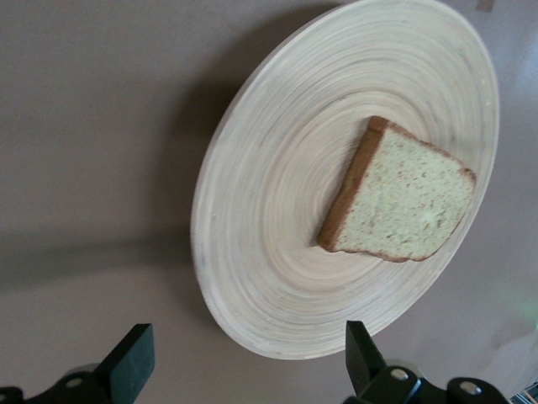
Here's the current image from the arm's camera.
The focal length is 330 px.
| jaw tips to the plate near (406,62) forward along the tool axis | 9 cm |
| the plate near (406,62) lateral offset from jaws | right by 11 cm |
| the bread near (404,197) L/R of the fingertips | right |
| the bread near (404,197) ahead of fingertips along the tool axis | 13 cm |
